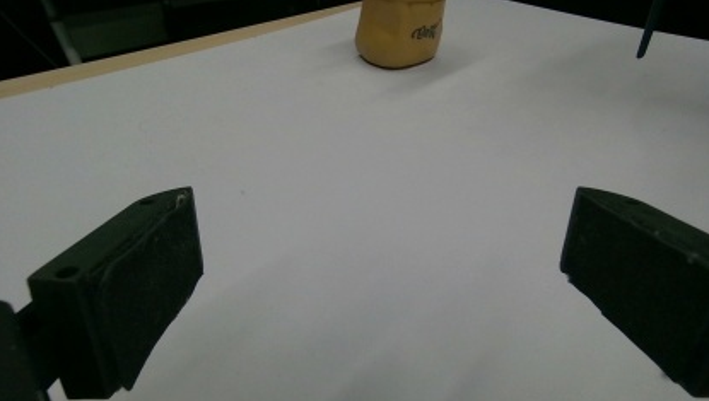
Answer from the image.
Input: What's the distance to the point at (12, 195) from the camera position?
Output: 21 centimeters
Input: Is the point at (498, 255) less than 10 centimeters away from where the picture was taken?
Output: No
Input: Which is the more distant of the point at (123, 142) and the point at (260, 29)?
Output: The point at (260, 29)
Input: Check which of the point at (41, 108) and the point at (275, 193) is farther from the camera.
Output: The point at (41, 108)
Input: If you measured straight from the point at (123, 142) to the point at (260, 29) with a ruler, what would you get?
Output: 25 centimeters
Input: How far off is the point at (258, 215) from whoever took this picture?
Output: 20 centimeters
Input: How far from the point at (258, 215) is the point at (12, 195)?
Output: 14 centimeters
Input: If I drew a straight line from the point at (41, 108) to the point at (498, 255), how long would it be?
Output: 34 centimeters
